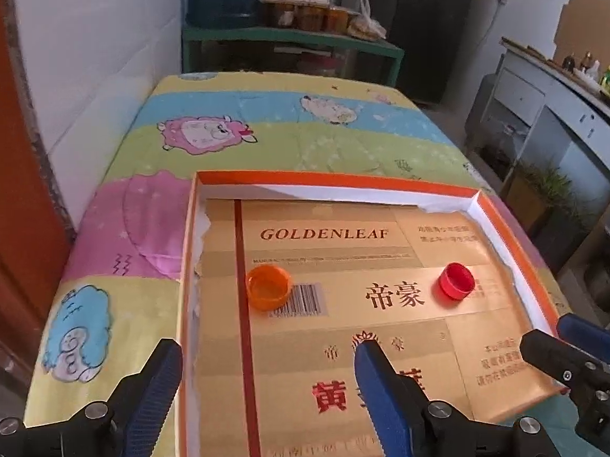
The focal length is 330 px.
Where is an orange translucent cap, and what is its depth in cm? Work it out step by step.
Location: (269, 282)
Endpoints: (264, 264), (274, 309)
Size in the image = sqrt((274 - 264)^2 + (309 - 264)^2) = 46 px
Physical size: about 3.2 cm
Distance = focal length * physical size / size in the image = 330 * 3.2 / 46 = 23.0 cm
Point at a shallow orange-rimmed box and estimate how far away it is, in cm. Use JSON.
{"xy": [237, 432], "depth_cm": 16.3}
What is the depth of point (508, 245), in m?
0.264
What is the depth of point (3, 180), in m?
0.150
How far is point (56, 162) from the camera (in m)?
0.215
